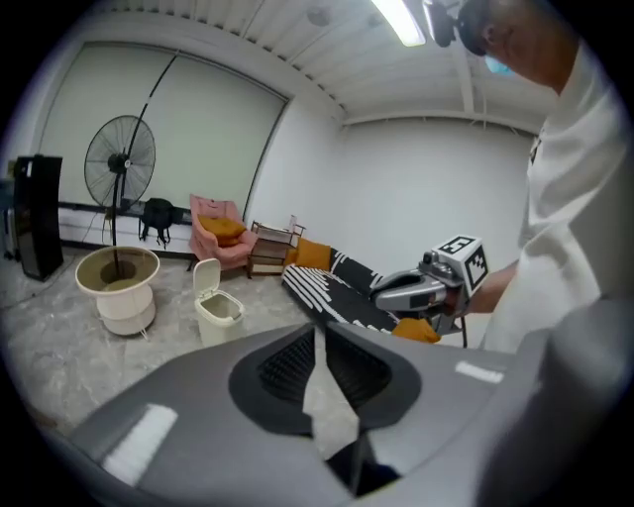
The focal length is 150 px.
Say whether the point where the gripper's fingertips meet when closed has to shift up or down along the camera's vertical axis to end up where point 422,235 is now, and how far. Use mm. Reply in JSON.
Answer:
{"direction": "up", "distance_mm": 226}

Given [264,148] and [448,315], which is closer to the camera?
[448,315]

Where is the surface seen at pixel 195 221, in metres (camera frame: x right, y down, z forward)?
(-1.237, -0.303, 1.188)

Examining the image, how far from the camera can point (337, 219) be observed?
7.012ft

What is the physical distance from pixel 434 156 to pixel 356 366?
2.025 m

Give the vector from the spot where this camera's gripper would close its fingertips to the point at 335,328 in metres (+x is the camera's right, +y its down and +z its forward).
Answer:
(0.002, 0.000, -0.013)

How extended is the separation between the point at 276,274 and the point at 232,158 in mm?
1743

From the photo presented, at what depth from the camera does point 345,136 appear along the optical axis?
2138 mm

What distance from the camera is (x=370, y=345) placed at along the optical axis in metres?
0.069

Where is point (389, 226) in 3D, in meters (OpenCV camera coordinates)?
(0.778, -0.296, 1.600)

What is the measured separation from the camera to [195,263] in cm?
156.4

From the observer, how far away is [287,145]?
70.05 inches

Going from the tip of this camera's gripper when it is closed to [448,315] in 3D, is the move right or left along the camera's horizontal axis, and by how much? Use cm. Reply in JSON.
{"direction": "right", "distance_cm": 17.6}

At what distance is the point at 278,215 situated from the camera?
210.8 centimetres

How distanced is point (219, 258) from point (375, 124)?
271.5cm

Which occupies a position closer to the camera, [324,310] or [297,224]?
[324,310]

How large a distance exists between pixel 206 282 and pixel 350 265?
1.538 m

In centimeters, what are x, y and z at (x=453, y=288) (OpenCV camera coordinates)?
(17.5, 4.9, 15.7)

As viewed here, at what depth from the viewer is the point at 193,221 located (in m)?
1.179

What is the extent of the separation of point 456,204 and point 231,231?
2296 mm

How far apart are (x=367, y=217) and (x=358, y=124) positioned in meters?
1.690

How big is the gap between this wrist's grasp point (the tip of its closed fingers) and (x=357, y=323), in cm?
111.8

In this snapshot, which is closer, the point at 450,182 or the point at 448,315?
the point at 448,315

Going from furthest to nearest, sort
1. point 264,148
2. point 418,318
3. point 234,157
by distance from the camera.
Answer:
point 264,148 → point 234,157 → point 418,318

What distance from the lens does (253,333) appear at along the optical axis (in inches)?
42.07

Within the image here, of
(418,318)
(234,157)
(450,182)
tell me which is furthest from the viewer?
(234,157)

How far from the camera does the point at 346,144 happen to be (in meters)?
2.119
